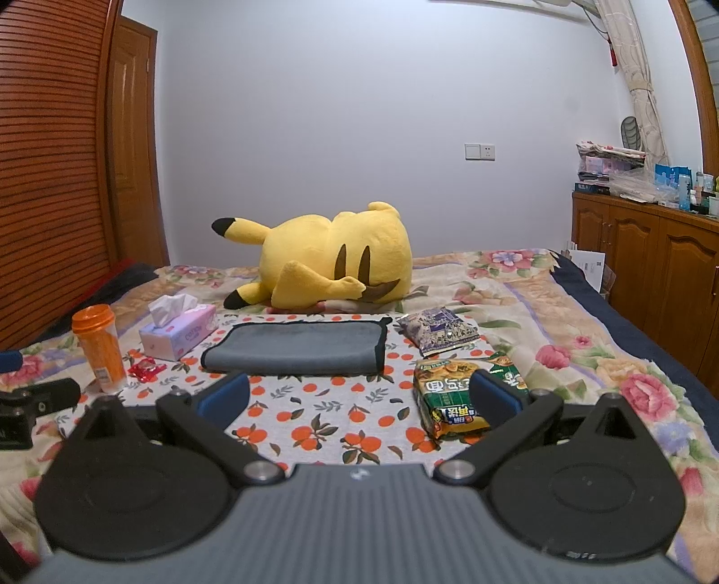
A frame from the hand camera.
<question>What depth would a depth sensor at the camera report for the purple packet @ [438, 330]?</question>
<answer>~0.57 meters</answer>
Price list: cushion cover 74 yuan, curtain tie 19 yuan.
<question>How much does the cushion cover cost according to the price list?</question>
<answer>The cushion cover costs 74 yuan.</answer>
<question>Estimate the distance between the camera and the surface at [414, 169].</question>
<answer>~1.71 meters</answer>
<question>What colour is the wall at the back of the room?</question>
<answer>The back wall is white.</answer>
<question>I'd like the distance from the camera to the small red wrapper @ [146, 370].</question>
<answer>~0.48 meters</answer>
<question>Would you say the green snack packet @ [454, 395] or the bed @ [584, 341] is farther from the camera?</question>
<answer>The bed</answer>
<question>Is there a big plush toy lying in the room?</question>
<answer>Yes, a big plush toy is lying on the bed.</answer>
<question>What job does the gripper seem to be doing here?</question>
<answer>Possibly picking up or sorting items</answer>
